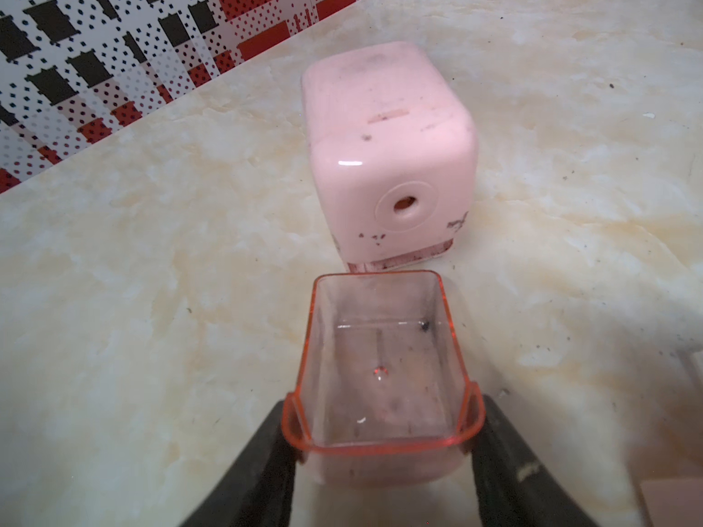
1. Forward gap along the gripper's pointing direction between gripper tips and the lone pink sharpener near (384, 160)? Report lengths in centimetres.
Approx. 3.3 centimetres.
